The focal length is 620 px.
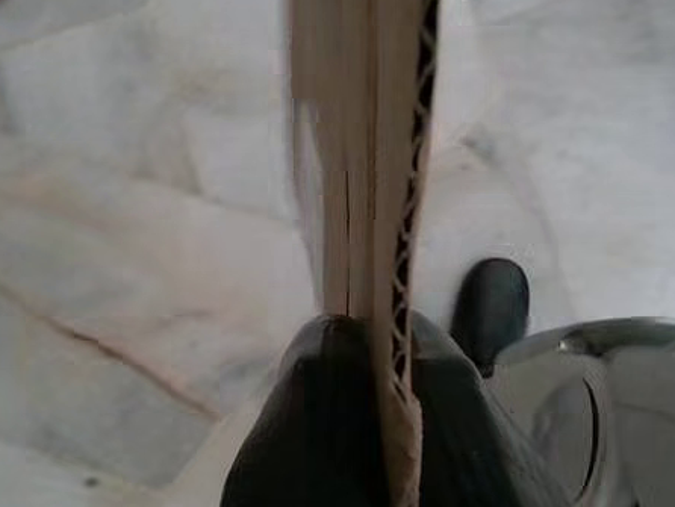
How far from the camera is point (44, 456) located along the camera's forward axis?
2.179 ft

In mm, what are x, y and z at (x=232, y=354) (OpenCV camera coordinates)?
(-112, 108, 643)

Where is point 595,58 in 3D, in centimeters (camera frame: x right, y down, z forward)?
(26.2, -19.8, 63.5)

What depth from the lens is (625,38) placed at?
2.082 feet

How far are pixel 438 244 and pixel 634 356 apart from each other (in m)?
0.361

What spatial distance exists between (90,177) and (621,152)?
0.566m

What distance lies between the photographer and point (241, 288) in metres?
0.647

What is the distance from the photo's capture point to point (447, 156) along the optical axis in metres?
0.633

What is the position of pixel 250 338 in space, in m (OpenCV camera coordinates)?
(-0.093, 0.090, 0.643)

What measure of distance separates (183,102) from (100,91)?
0.100 m

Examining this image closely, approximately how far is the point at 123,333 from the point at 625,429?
1.766 feet

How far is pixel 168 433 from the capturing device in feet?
2.112

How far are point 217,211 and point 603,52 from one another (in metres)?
0.429

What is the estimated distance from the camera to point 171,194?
66.0 centimetres

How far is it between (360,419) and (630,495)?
231mm

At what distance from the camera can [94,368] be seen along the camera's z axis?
658 mm

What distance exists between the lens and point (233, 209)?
2.140 ft

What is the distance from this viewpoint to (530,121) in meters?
0.633
